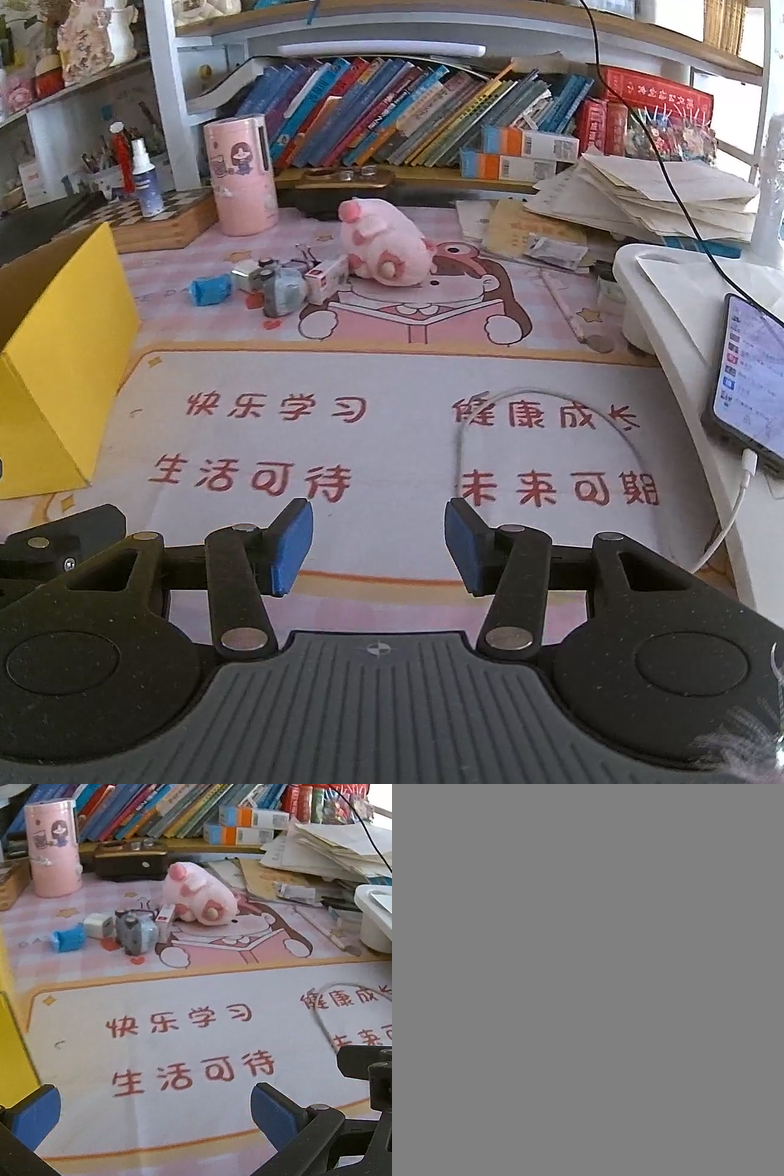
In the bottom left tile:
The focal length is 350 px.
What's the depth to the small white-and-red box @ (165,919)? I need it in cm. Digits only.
41.4
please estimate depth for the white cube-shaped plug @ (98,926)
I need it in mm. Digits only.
416
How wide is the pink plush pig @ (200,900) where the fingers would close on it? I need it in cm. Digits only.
10.1
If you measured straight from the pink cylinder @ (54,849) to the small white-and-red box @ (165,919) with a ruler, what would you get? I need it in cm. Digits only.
23.4
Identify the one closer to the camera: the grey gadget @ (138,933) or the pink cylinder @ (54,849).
grey gadget
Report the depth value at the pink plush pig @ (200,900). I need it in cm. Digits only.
42.3
